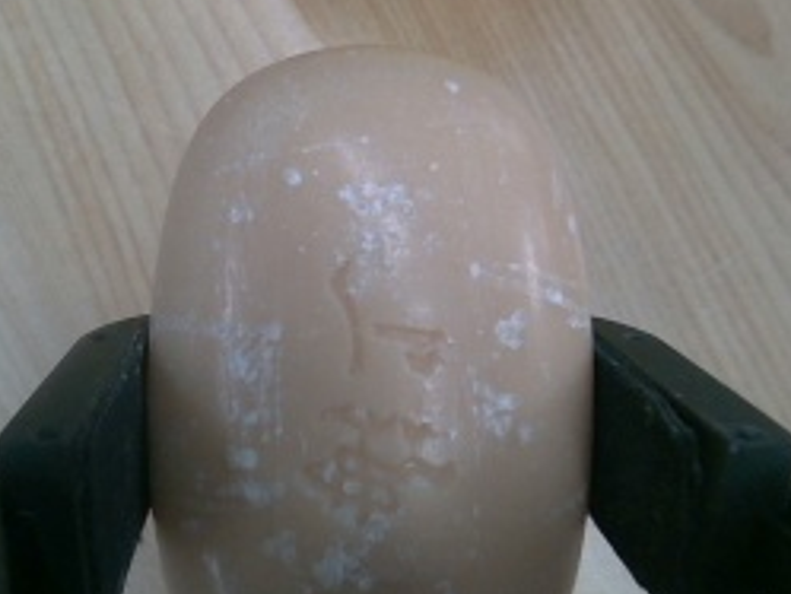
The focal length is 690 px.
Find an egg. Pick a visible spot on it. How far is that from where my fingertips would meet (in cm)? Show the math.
Where the fingertips would meet: at (361, 382), depth ≈ 11.2 cm
Egg: at (370, 351), depth ≈ 7.5 cm
Forward = object depth - fingertip depth = 7.5 - 11.2 = -3.7 cm
Right of the fingertips ≈ -0.2 cm
Down from the fingertips ≈ -0.6 cm
Straight-line distance = √(forward² + right² + down²) = √((-3.7)² + (-0.2)² + (-0.6)²) = 3.8 cm
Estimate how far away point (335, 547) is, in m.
0.076
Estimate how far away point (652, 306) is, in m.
0.167
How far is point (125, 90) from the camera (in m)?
0.171
